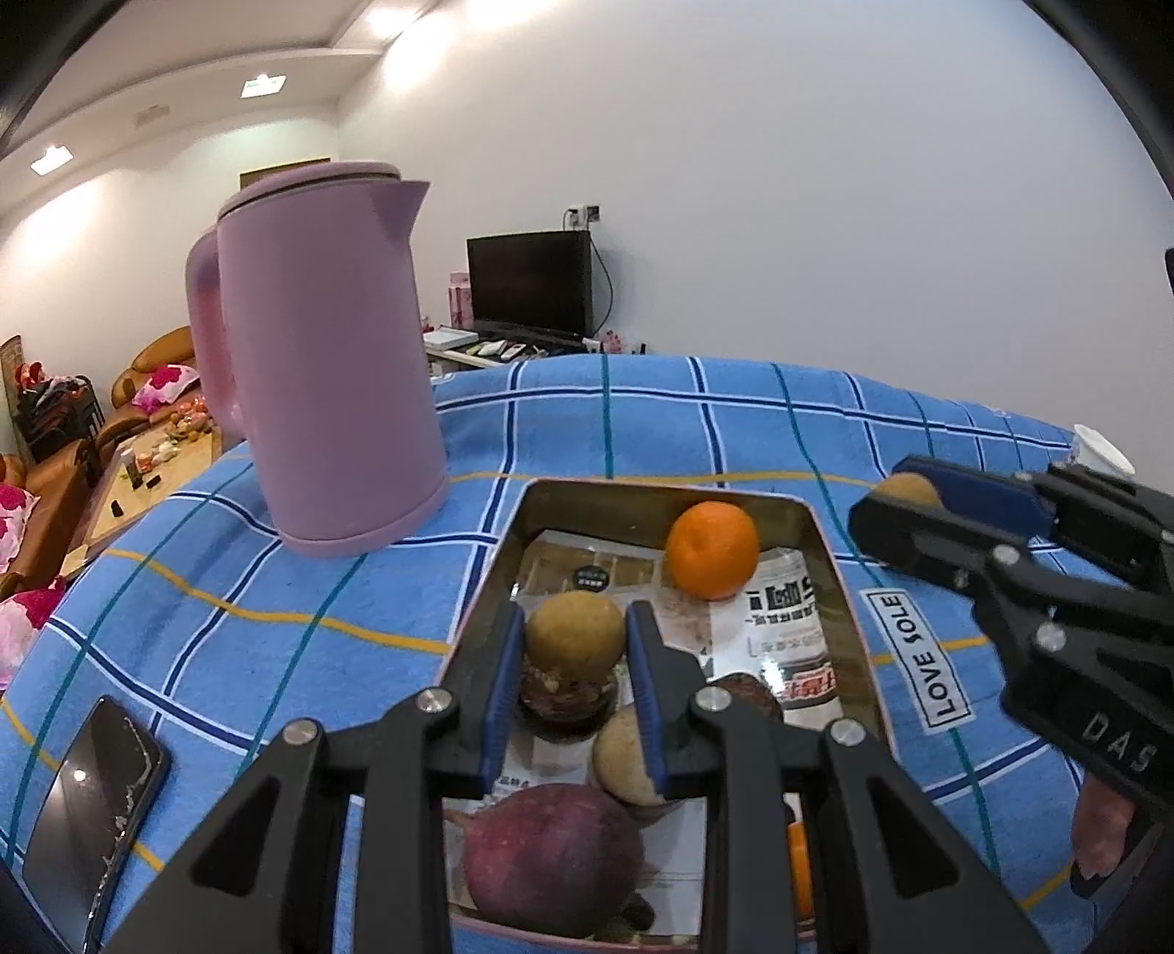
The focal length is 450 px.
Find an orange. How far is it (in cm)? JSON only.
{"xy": [711, 551], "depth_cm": 19.6}
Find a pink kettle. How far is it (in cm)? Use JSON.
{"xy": [303, 310], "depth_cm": 18.2}
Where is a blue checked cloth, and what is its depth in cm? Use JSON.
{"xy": [221, 637], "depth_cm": 18.2}
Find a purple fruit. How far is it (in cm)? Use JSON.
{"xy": [556, 856], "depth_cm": 8.1}
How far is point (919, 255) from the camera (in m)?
0.839
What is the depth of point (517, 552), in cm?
22.2
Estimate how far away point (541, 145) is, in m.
1.516
